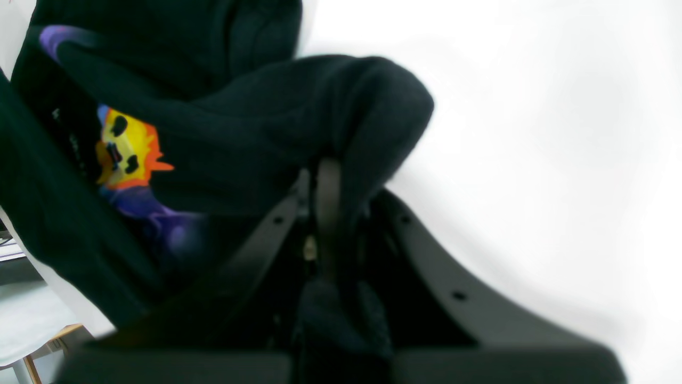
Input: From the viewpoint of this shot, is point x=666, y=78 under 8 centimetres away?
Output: No.
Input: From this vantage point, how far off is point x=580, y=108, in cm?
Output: 13.7 centimetres.
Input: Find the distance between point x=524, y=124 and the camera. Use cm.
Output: 14.7 centimetres.
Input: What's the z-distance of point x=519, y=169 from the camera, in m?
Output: 0.151 metres.
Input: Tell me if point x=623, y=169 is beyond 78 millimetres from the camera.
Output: Yes.
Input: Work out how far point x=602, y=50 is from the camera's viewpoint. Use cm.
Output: 13.0 centimetres.
